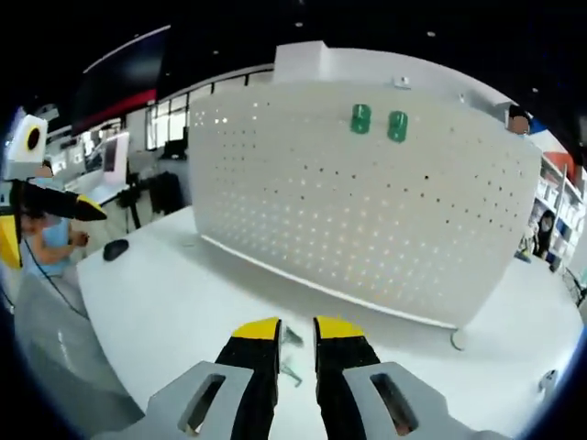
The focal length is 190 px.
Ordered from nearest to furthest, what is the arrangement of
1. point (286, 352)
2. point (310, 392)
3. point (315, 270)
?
point (310, 392), point (286, 352), point (315, 270)

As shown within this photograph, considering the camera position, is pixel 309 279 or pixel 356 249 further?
pixel 309 279

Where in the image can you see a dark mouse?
(116, 248)

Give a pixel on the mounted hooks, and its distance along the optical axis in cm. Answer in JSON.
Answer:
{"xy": [397, 126], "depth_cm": 20.9}

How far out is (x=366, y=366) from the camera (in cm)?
5.7

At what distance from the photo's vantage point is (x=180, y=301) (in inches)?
11.79

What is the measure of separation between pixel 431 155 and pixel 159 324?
0.495 meters

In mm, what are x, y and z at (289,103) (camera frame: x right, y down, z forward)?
(-12, -194, 260)

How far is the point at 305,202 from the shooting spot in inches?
12.46

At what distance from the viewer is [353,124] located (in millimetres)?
234

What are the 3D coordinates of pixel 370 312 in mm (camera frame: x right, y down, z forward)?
(138, 161, 324)

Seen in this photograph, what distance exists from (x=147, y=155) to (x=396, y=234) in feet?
17.480

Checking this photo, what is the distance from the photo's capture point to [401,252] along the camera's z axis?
0.272 meters

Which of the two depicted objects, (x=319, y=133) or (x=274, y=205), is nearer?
(x=319, y=133)

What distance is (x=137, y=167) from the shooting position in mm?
3310

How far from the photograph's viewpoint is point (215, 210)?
0.431m

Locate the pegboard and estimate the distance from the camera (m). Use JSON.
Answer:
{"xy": [367, 211], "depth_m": 0.275}

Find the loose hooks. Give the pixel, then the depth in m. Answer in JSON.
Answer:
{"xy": [290, 341], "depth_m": 0.264}

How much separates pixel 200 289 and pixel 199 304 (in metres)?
0.042

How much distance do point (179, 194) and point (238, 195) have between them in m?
2.460

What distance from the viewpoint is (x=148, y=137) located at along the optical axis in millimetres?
3695
